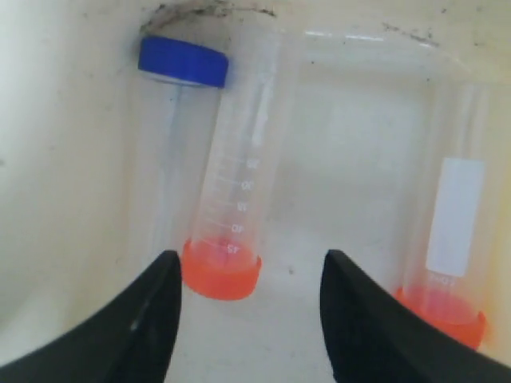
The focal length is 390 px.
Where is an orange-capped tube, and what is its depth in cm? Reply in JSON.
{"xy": [222, 275], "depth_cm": 15.8}
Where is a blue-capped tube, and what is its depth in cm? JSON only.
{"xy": [184, 62], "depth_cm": 14.0}
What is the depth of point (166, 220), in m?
0.18
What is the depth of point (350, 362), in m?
0.09
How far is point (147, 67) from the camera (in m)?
0.14
